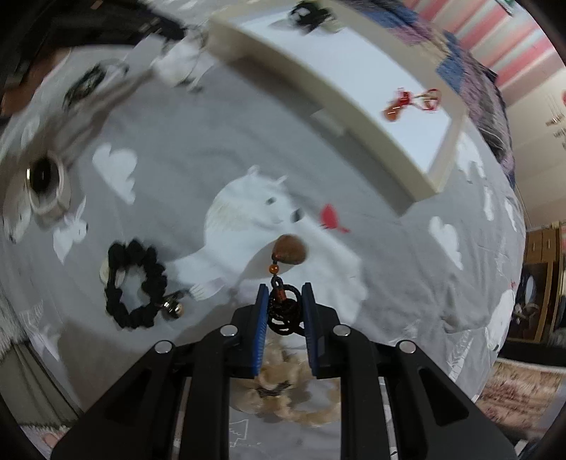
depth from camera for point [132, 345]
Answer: Around 5.4 in
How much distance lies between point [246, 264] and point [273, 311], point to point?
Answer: Around 2.4 in
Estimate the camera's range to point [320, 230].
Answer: Around 7.2 in
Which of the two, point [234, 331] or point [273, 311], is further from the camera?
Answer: Point [273, 311]
